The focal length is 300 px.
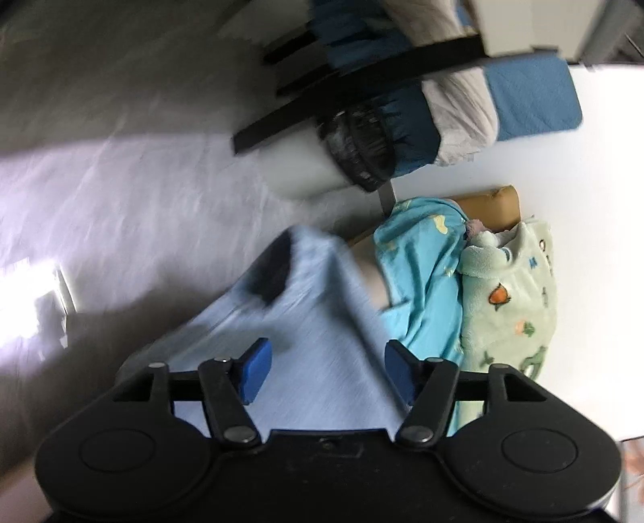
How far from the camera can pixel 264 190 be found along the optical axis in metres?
0.672

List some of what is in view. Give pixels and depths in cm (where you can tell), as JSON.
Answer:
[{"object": "light blue garment", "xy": [314, 342]}, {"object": "grey floor", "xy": [121, 181], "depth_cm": 39.3}]

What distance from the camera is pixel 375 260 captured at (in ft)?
1.321

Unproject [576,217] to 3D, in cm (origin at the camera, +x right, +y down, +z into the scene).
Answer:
(88.3, -20.4, 78.0)

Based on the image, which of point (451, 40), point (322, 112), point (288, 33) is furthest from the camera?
point (288, 33)

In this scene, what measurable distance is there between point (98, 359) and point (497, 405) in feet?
1.622

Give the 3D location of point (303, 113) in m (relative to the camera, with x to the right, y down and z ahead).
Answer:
(-0.047, -0.296, 0.490)

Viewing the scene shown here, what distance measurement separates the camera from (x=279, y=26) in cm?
73.1

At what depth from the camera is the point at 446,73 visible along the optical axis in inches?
14.05

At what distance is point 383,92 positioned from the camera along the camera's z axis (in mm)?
423

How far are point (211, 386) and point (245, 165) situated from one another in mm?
634

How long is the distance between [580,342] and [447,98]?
3.690ft

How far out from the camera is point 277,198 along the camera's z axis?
705mm

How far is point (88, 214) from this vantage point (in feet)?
1.135

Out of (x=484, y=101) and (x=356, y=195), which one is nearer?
(x=484, y=101)

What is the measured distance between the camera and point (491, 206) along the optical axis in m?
0.835

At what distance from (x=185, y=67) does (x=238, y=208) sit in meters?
0.361

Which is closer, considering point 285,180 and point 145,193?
point 145,193
